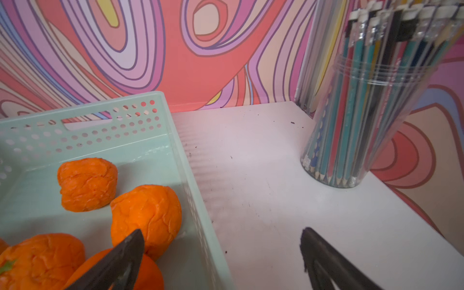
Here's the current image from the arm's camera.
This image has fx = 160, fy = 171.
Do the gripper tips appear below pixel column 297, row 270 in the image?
no
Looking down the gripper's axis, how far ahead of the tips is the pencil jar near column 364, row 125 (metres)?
0.10 metres
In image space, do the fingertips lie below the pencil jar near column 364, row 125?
yes
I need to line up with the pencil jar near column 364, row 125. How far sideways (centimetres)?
15 centimetres right
